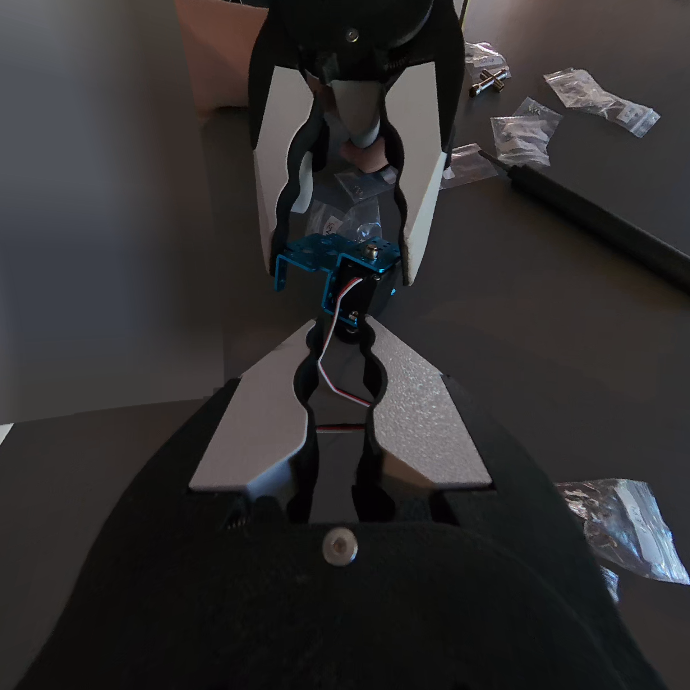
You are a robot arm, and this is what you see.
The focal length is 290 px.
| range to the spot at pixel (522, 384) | 17.3 cm |
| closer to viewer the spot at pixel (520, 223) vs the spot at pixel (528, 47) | the spot at pixel (520, 223) |
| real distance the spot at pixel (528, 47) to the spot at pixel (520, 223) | 24.8 cm |
